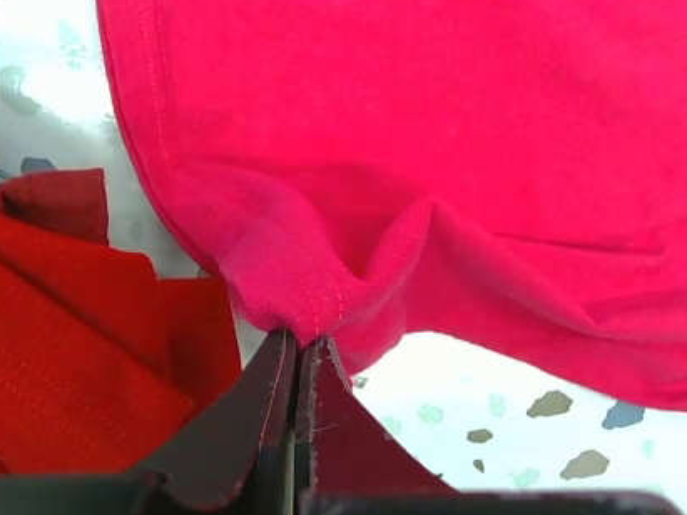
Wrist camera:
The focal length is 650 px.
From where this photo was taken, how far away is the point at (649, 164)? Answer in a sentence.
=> It's roughly 257 mm from the lens.
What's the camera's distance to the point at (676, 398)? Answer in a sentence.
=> I'd estimate 268 mm.
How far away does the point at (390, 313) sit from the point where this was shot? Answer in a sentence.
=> The point at (390, 313) sits about 235 mm away.
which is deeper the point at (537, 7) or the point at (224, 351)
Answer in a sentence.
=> It's the point at (537, 7).
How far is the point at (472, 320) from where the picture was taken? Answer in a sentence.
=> It's about 255 mm away.
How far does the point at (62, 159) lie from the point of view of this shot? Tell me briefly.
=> Somewhere near 239 mm.
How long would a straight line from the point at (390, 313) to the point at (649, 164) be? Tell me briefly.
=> Close to 121 mm.
